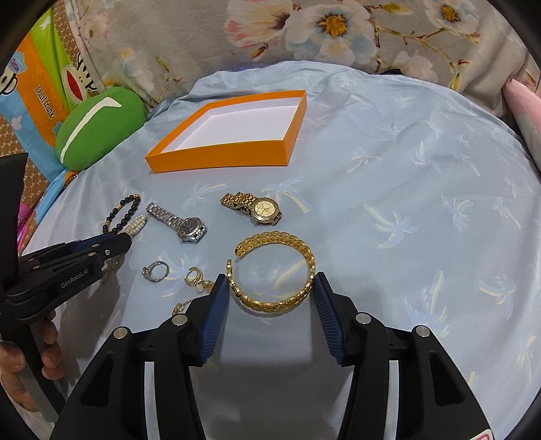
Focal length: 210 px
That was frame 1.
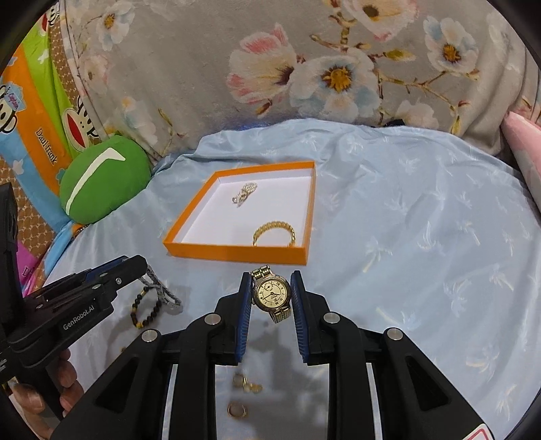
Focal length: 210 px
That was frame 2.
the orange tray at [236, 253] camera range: 25 cm
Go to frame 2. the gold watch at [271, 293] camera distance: 11 cm
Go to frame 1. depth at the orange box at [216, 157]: 23 cm
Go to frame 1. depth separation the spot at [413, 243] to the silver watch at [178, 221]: 5 cm
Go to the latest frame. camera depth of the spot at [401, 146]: 35 cm
